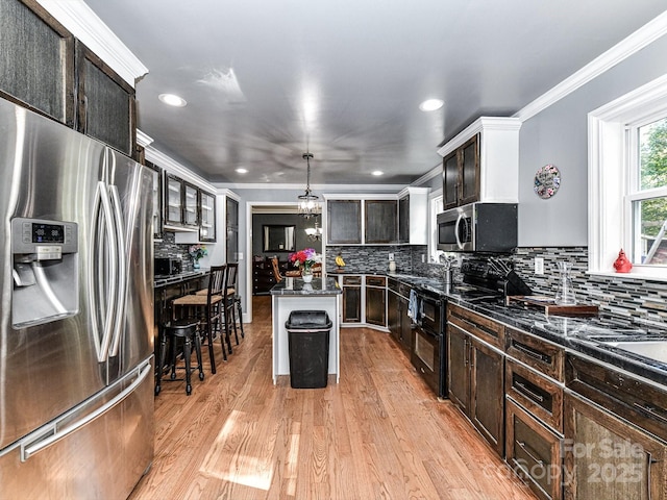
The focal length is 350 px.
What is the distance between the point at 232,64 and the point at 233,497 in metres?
2.47

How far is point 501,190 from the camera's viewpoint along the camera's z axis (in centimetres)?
296

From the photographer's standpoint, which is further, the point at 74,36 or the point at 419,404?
the point at 419,404

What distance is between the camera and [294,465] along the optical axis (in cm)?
209

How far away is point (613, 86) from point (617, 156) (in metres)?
0.41

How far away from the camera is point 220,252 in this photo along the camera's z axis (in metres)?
5.31

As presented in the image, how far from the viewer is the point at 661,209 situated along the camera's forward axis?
1.94 meters

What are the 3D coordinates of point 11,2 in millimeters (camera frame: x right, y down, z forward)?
(-1149, -884, 1242)

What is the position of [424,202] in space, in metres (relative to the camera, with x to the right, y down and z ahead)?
(1.40, -0.73, 5.32)

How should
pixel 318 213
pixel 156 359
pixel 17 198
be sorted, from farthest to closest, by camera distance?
pixel 318 213, pixel 156 359, pixel 17 198

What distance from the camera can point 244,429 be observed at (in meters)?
2.49

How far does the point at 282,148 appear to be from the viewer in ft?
13.0

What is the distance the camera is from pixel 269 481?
1938 mm

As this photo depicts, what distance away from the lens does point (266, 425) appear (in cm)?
255

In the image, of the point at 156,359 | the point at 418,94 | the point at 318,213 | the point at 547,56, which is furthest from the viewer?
the point at 318,213

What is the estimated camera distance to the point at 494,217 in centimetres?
295

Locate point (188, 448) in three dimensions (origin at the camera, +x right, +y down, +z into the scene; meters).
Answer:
(-0.94, 1.29, 2.25)

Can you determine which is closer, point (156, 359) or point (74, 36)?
point (74, 36)

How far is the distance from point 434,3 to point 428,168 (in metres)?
3.55

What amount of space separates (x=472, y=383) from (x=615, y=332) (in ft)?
3.32

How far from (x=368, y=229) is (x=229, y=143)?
2841 millimetres

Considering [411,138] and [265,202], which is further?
[265,202]

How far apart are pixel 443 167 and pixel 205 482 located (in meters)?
3.44
